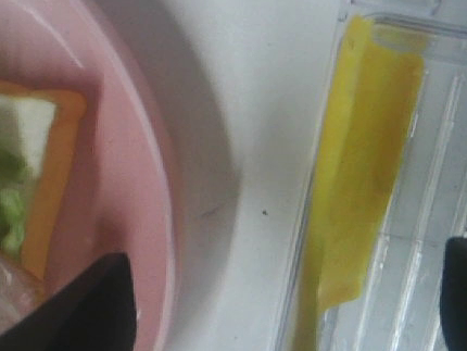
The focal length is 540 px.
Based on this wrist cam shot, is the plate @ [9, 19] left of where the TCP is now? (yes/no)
Yes.

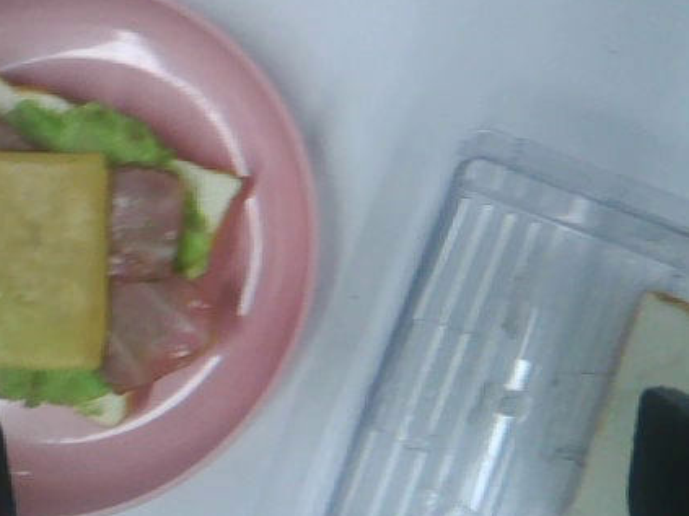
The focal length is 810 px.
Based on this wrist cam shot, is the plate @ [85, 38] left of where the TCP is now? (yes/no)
Yes.

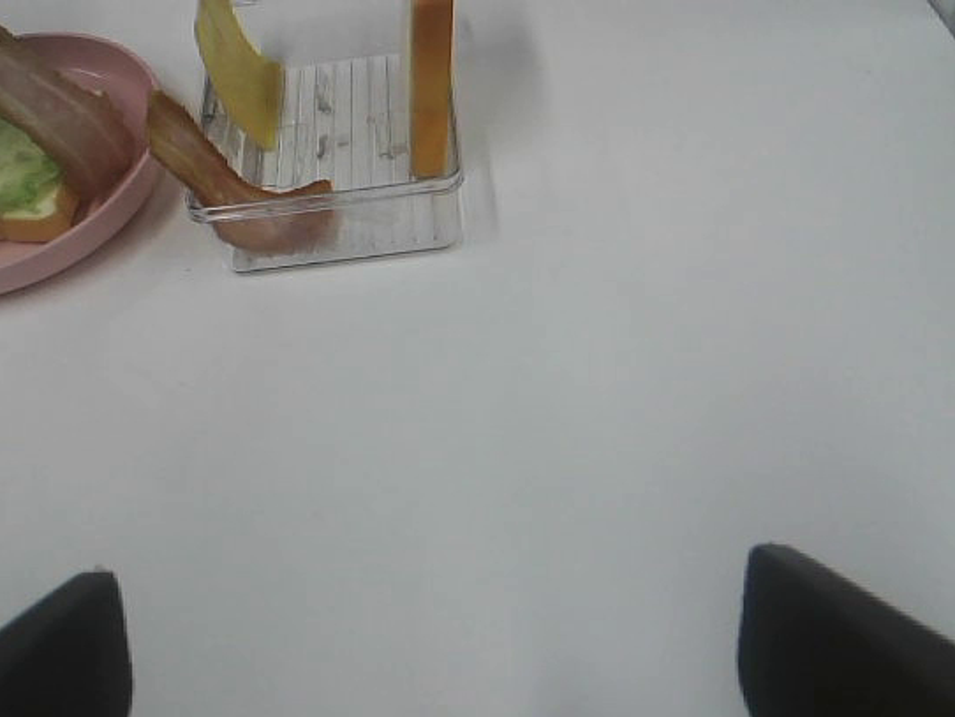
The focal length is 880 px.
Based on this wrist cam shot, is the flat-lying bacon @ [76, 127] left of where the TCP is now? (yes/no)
Yes.

